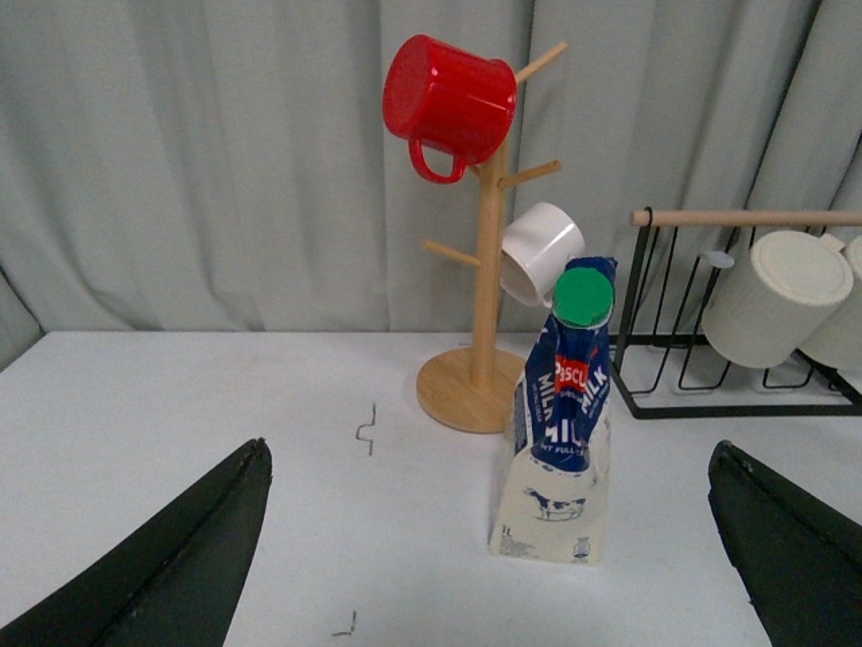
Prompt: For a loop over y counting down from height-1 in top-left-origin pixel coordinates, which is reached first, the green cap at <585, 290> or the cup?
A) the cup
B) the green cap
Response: B

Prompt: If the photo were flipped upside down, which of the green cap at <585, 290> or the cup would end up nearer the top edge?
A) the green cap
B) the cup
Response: A

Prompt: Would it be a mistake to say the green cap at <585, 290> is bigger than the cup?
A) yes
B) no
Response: A

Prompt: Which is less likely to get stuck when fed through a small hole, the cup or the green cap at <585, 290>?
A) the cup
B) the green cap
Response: B

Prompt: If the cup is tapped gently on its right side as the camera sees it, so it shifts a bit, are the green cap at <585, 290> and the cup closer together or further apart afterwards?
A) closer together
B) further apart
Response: B

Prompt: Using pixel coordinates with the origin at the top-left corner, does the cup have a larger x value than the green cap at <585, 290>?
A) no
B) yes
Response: A

